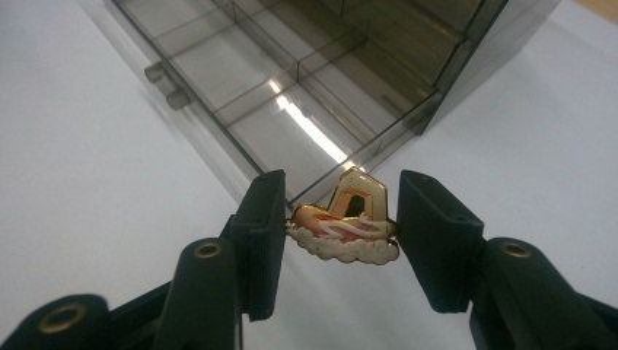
| more distant: the spot at x=381, y=191 or the spot at x=57, y=53 | the spot at x=57, y=53 |
| viewer distance to the spot at x=180, y=67 | 0.214 metres |
| larger camera distance the spot at x=522, y=219 or the spot at x=365, y=91 | the spot at x=365, y=91 |
| depth of the spot at x=472, y=229 | 0.066 metres |
| 3D distance between the spot at x=57, y=53 and the spot at x=472, y=229 | 0.268 metres |
| the spot at x=365, y=91–the spot at x=45, y=215 distance | 0.197 metres |
